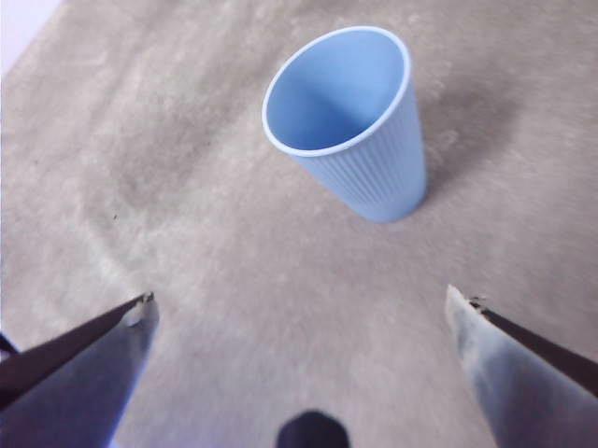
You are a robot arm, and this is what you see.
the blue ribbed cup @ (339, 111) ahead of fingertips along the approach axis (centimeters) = 15.5
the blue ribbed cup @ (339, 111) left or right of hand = right
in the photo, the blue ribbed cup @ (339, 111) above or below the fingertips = above
